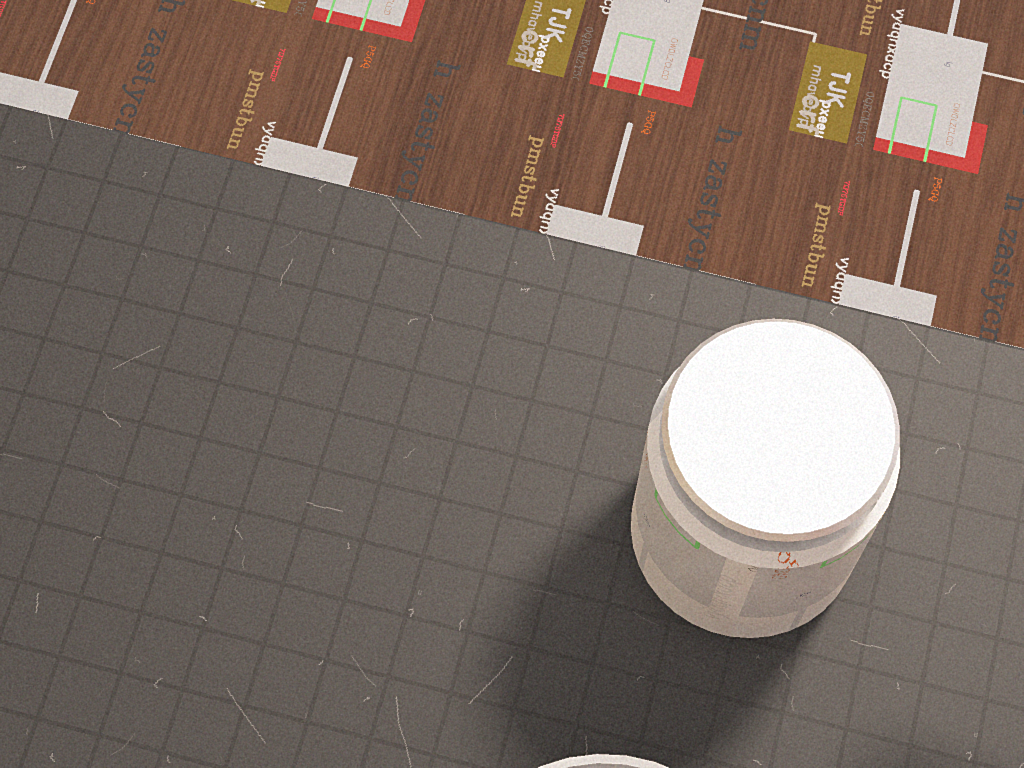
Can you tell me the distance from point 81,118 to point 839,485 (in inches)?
46.50

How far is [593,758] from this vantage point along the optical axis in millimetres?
705

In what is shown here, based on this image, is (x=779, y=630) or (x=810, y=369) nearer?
(x=810, y=369)

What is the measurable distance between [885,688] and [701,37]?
108.4 centimetres

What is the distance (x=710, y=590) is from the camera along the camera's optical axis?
2.316 feet

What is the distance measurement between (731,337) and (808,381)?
2.8 cm

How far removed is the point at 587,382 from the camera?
789mm

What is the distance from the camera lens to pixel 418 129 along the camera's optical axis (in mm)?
1718

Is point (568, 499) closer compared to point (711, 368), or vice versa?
point (711, 368)

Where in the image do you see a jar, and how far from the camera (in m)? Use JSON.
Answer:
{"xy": [763, 477], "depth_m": 0.659}

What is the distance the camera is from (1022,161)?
5.621 feet

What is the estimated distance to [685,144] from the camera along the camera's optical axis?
1716mm

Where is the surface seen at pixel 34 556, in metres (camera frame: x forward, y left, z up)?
(0.761, 0.173, -0.063)

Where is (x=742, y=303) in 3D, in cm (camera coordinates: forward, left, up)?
(80.2, -8.8, 3.1)

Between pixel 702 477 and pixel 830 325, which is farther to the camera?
pixel 830 325

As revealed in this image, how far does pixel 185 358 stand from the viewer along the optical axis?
31.13 inches

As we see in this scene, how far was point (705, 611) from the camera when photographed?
729mm

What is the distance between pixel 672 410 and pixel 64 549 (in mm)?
239
